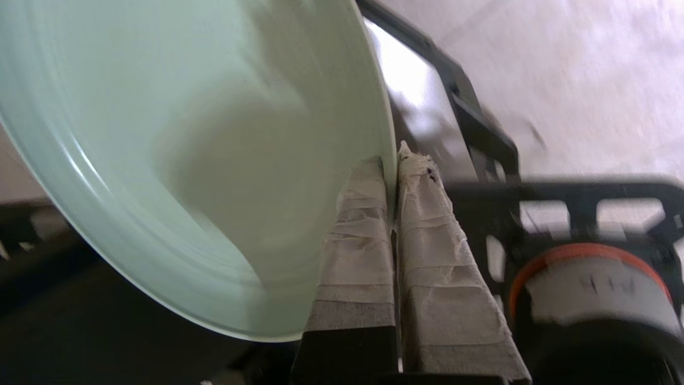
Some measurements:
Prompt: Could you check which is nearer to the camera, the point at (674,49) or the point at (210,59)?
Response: point at (210,59)

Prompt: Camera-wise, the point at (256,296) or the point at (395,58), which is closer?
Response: point at (256,296)

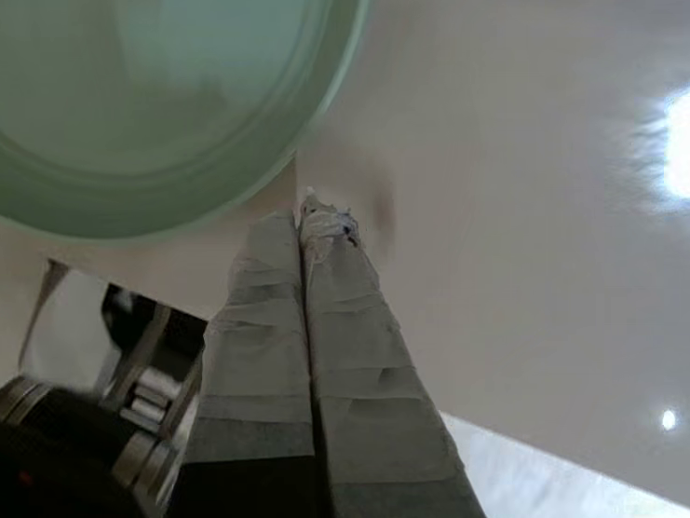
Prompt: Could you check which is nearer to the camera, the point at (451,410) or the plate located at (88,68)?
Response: plate located at (88,68)

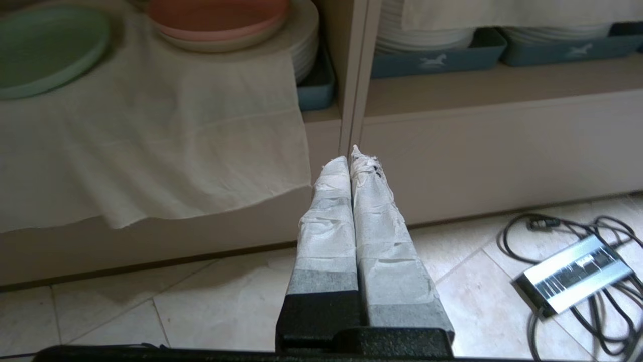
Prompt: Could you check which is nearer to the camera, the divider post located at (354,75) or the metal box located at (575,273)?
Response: divider post

